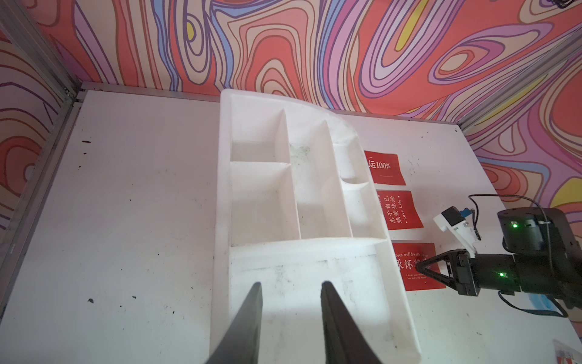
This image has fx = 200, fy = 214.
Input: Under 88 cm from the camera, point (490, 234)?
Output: yes
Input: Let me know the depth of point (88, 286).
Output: 30.5 cm
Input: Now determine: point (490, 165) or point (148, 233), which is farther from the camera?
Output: point (490, 165)
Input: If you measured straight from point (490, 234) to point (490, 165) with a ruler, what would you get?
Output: 28.8 cm
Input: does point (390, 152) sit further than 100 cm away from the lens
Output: no
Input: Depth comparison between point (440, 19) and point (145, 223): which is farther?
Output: point (440, 19)
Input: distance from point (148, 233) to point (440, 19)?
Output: 74.0 cm
